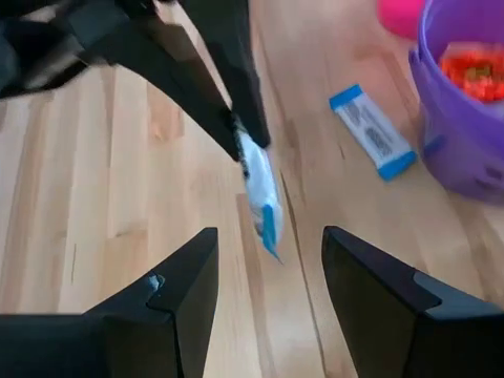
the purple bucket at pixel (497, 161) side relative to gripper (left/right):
right
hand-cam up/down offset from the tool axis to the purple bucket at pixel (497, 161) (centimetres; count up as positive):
0.6
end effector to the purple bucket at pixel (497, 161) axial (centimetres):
7.6
